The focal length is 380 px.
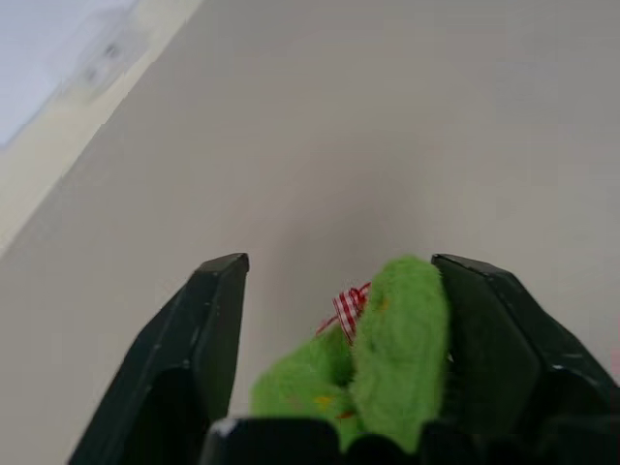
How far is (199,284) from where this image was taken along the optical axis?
0.074 m

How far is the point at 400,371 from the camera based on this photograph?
75 mm

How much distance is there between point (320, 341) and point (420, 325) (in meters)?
0.030

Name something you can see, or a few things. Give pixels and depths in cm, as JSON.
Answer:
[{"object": "green zipper tag", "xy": [373, 357], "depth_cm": 7.9}]

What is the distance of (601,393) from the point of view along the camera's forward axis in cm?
5.9

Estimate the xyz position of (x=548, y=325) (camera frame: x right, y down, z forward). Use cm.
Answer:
(4.2, 1.6, 6.6)

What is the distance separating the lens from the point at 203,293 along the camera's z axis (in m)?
0.072

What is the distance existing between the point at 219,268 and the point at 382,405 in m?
0.042

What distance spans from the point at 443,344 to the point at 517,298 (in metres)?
0.018

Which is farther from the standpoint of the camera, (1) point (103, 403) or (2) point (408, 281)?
(2) point (408, 281)

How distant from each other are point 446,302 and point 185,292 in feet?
0.182

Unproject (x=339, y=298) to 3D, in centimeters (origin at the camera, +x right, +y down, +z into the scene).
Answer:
(0.8, 1.8, 10.4)

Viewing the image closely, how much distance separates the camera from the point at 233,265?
8.7 cm

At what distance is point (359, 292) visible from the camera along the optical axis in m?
0.102

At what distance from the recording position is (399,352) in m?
0.076

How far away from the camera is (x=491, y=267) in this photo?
0.265 ft

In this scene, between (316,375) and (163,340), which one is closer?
(163,340)
